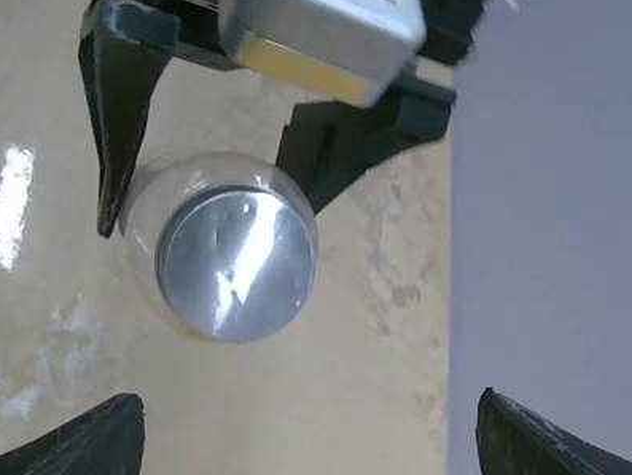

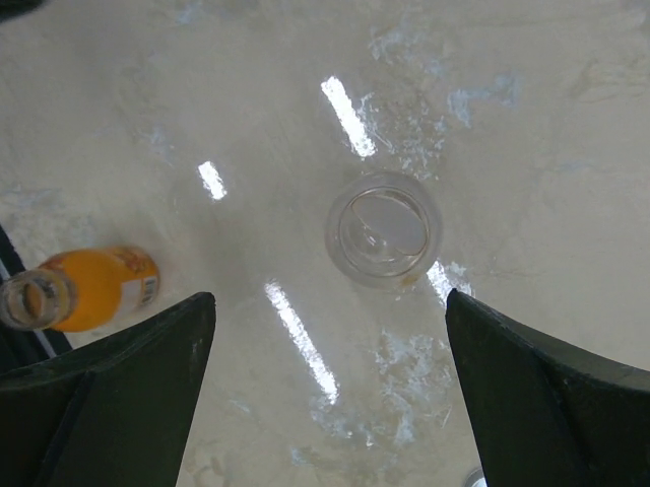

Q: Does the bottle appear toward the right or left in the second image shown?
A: left
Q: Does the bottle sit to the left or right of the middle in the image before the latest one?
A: left
